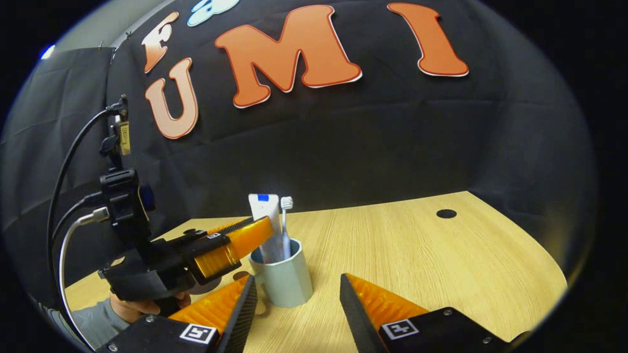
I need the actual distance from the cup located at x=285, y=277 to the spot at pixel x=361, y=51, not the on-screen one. Approximately 54.5 centimetres.
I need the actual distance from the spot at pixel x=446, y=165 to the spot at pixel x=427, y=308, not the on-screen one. Approximately 44.9 centimetres.
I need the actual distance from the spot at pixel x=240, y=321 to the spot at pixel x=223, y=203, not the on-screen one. Approximately 66.9 centimetres.
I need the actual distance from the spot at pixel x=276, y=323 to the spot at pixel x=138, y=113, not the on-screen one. Approximately 94.7 centimetres.
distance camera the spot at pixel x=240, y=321 It's about 7.6 centimetres away.
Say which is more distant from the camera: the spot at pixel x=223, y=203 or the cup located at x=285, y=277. The spot at pixel x=223, y=203 is further.
